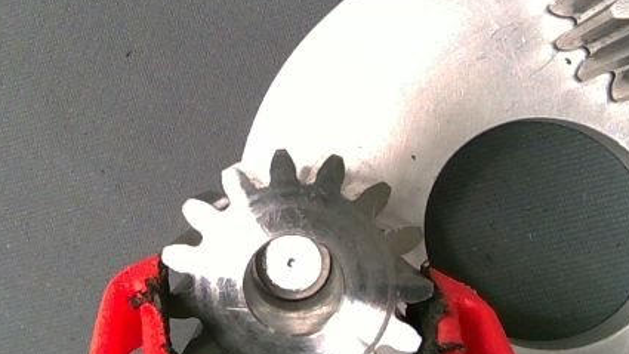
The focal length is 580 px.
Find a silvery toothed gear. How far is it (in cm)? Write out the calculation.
Pixel: (296, 289)
Endpoints: (173, 312), (405, 262)
Apparent span = √((405 − 173)² + (312 − 262)²) = 237 px
Real span ≈ 3.7 cm
Distance from the camera = focal length × real span ÷ apparent span = 580 × 3.7 ÷ 237 = 9.1 cm
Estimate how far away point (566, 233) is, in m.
0.128
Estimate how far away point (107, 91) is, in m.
0.148
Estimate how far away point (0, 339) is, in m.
0.148
